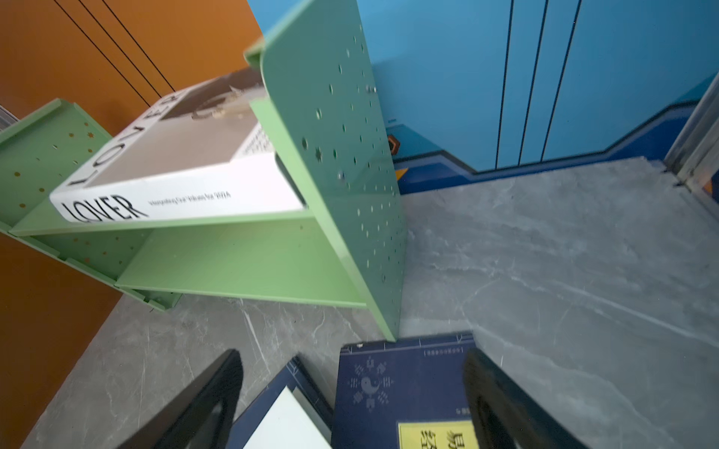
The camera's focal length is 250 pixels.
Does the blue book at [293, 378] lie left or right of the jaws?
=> Left.
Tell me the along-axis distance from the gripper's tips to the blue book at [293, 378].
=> 0.163 m.
